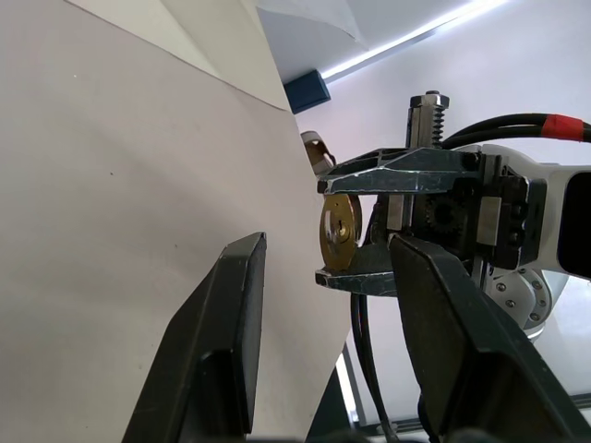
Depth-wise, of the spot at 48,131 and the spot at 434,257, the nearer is the spot at 434,257.
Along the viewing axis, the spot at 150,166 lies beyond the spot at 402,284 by 16.6 centimetres.
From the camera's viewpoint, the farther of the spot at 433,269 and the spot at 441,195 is the spot at 441,195.
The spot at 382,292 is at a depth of 13.0 centimetres.
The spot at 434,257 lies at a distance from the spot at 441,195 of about 8.6 centimetres.
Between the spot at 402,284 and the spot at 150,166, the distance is 22.0 centimetres.
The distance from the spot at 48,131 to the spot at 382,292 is 18.9 centimetres.
